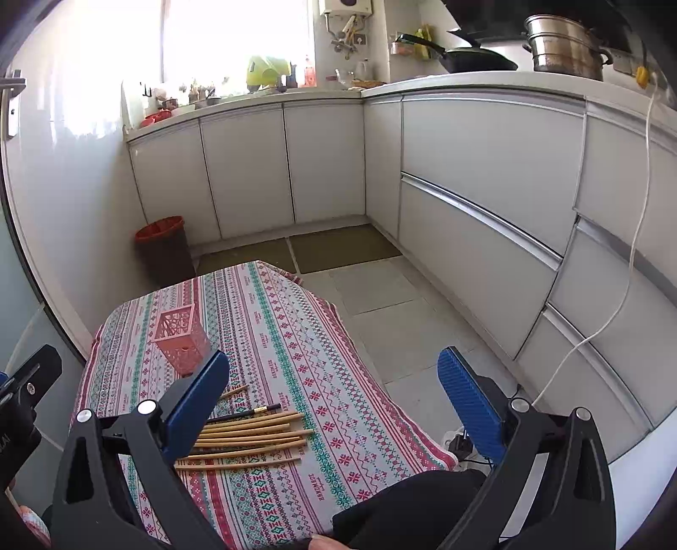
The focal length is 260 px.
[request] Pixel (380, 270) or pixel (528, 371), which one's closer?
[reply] Pixel (528, 371)
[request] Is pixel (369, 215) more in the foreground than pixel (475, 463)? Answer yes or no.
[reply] No
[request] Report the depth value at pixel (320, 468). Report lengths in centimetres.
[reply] Approx. 27.5 cm
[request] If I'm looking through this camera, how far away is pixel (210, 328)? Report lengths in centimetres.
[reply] Approx. 50.4 cm
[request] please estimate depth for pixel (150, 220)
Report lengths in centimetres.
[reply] Approx. 110.0 cm
